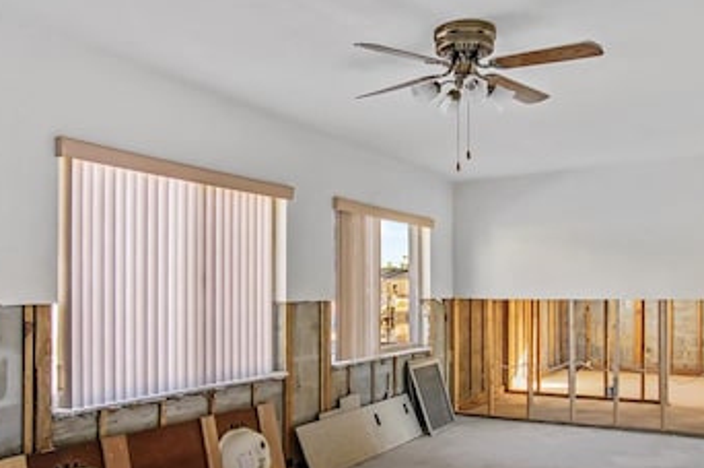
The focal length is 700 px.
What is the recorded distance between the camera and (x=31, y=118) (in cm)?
342

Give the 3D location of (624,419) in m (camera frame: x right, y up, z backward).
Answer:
(2.90, -1.98, -7.39)

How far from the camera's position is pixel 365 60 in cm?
397

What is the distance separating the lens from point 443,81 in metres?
3.97

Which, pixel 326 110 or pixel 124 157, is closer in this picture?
pixel 124 157

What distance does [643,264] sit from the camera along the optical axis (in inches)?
277

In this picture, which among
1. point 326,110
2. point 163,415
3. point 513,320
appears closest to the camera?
point 163,415

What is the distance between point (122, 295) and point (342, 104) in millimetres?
1980

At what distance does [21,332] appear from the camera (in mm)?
3306

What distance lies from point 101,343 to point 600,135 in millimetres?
4196

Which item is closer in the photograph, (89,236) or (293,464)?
(89,236)

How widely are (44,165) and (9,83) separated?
0.41 m

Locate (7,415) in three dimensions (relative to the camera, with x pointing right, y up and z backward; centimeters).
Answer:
(-164, -86, -322)

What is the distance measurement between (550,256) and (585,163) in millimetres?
1041

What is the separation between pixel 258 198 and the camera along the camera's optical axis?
195 inches

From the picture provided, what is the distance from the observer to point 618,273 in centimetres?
716

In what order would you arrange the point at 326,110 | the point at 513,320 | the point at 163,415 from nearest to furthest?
1. the point at 163,415
2. the point at 326,110
3. the point at 513,320

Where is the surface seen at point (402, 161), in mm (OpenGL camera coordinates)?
(480, 678, -6854)

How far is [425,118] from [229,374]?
2327 mm

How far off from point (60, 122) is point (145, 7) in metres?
0.77

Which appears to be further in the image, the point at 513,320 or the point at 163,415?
the point at 513,320

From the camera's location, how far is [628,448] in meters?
6.15

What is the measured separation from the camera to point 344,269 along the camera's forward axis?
19.5ft
